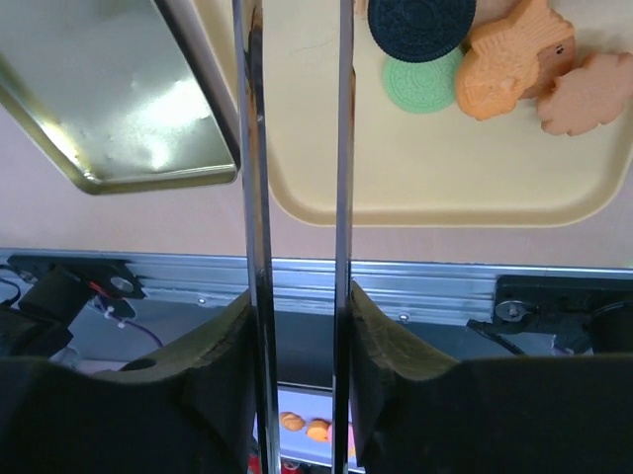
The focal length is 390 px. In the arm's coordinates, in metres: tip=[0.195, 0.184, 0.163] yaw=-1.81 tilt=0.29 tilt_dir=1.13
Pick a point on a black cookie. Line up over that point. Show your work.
Black cookie: at (413, 30)
Going straight down, the gripper lands at: (371, 115)
Gap right in the picture ~ 0.019 m
Gap up in the picture ~ 0.059 m
Picture right, in the arm's axes = (cos(yaw), sin(yaw)) = (cos(-1.81), sin(-1.81)) = (-0.237, -0.972)
Picture up, in the arm's axes = (-sin(yaw), cos(yaw)) = (0.972, -0.237)
Move = gap right * picture right + gap up * picture up = 0.019 * (-0.237, -0.972) + 0.059 * (0.972, -0.237) = (0.053, -0.032) m
New position = tip + move = (0.195, 0.184) + (0.053, -0.032) = (0.248, 0.152) m
Distance to move = sqrt(0.053**2 + (-0.032)**2) = 0.062 m
Lined up already (within 0.02 m)? 0.062 >= 0.02, so no
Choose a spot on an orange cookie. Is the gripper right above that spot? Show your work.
Orange cookie: at (589, 96)
Going straight down, the gripper lands at: (371, 115)
Gap right in the picture ~ 0.105 m
Gap up in the picture ~ 0.033 m
Picture right, in the arm's axes = (cos(yaw), sin(yaw)) = (cos(-1.81), sin(-1.81)) = (-0.237, -0.972)
Picture up, in the arm's axes = (-sin(yaw), cos(yaw)) = (0.972, -0.237)
Move = gap right * picture right + gap up * picture up = 0.105 * (-0.237, -0.972) + 0.033 * (0.972, -0.237) = (0.007, -0.110) m
New position = tip + move = (0.195, 0.184) + (0.007, -0.110) = (0.202, 0.074) m
Distance to move = sqrt(0.007**2 + (-0.110)**2) = 0.110 m
Lined up (within 0.02 m)? 0.110 >= 0.02, so no
